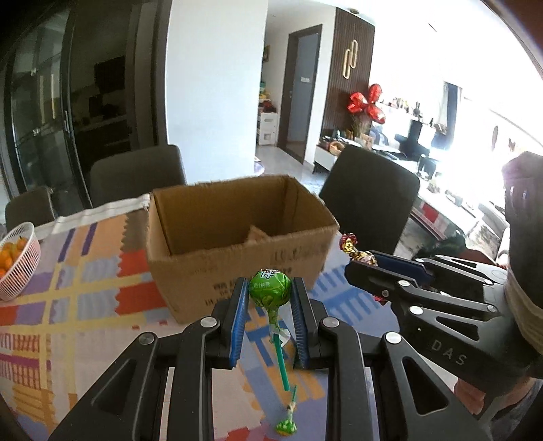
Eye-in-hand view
foreground pick, the point at (109, 128) vs the point at (142, 81): the point at (142, 81)
distant one of the point at (281, 157), the point at (396, 180): the point at (281, 157)
depth of the point at (274, 390): 215 mm
range to the point at (206, 119): 1140 mm
the point at (369, 211) depth (from camera): 720 mm
3D distance between the point at (109, 128) and the point at (396, 180): 3448 mm
